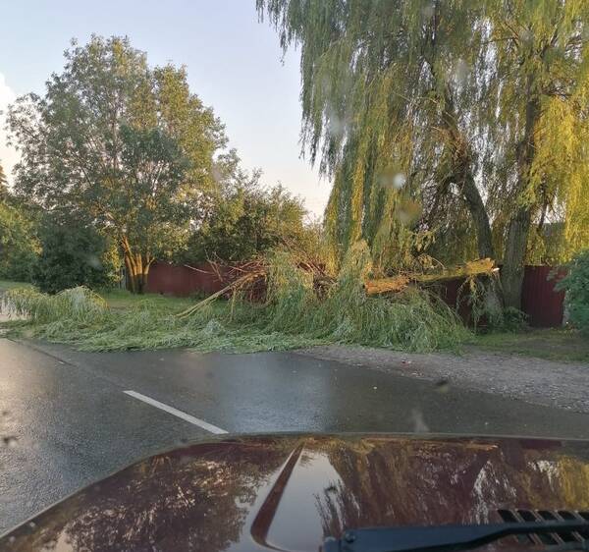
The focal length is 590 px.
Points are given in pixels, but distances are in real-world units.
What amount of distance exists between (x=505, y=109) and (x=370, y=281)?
5.91 m

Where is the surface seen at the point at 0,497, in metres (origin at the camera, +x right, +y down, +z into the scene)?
(-2.12, 1.59, 4.22)

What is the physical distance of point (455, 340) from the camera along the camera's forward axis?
38.3 ft

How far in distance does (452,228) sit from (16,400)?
39.5 ft

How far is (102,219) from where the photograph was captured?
2814 centimetres

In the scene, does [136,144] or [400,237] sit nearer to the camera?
[400,237]

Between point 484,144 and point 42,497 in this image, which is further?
point 484,144

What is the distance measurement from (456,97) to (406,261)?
14.1 feet

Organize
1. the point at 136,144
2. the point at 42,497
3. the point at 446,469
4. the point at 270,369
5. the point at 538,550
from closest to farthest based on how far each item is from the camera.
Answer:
the point at 538,550 → the point at 446,469 → the point at 42,497 → the point at 270,369 → the point at 136,144

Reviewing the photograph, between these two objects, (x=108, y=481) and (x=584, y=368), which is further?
(x=584, y=368)

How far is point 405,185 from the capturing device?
14.0 metres

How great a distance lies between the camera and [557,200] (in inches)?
549

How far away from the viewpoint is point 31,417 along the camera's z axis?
639 cm

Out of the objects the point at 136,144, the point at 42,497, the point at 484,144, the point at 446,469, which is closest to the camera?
the point at 446,469

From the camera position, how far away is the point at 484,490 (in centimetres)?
213

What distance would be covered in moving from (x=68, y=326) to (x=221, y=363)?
5.44 m

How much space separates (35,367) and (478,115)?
38.1ft

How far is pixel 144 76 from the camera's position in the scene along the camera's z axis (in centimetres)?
2900

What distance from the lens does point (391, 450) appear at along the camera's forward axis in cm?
269

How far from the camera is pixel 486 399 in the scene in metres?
7.52

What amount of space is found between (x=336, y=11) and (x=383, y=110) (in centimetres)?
303

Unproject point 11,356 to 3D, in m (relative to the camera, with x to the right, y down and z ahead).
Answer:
(-5.18, 1.46, 10.71)

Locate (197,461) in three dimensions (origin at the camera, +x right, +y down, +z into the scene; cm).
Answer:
(-43, 83, 261)
